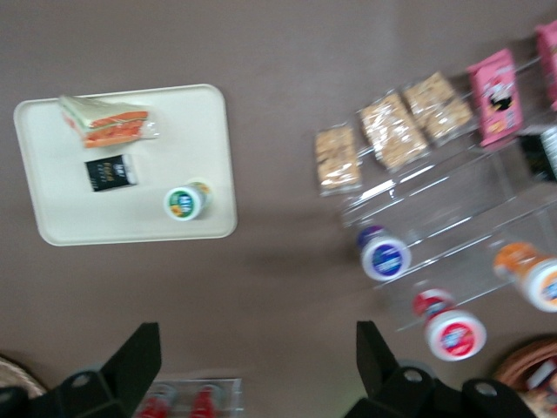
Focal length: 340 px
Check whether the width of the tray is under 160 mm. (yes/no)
No.
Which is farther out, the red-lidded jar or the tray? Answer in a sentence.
Comparing the tray and the red-lidded jar, the more distant object is the tray.
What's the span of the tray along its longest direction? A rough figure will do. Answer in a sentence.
The maximum extent of the tray is roughly 386 mm.
